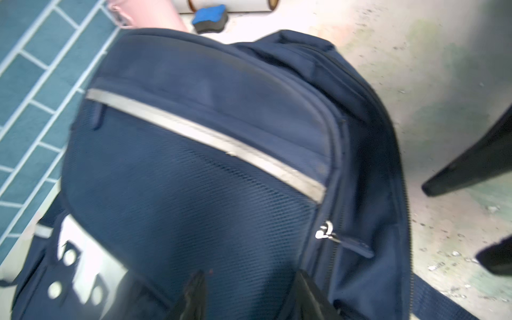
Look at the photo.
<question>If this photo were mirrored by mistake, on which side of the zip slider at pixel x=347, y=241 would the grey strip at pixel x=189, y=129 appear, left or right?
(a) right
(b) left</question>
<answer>a</answer>
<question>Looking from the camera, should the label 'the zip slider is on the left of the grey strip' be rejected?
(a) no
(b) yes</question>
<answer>b</answer>
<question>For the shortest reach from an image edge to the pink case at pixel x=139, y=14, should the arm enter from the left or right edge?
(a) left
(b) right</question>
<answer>a</answer>
